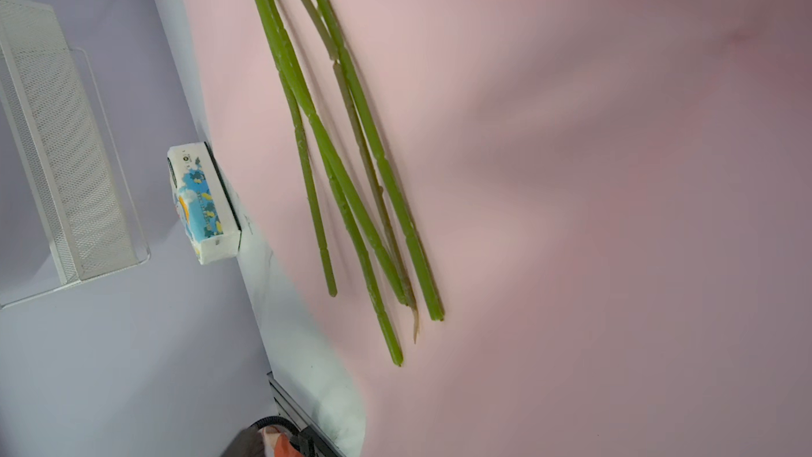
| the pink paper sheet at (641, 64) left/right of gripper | Right. |
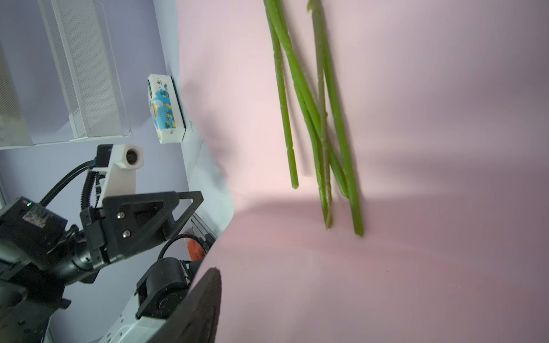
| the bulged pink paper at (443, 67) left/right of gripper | Right. |
